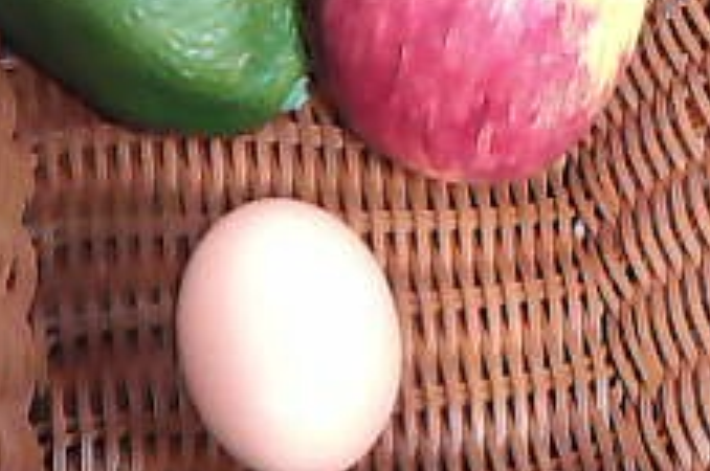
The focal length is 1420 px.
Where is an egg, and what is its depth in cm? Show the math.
Location: (284, 303)
Edges: (177, 340), (400, 340)
Apparent span = 400 - 177 = 223 px
True span ≈ 4.4 cm
Depth = focal length × true span / apparent span = 1420 × 4.4 / 223 = 28.0 cm
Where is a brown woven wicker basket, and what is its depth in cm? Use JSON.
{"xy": [642, 318], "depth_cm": 32.7}
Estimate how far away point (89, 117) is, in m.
0.32
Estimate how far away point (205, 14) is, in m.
0.29
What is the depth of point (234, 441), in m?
0.27
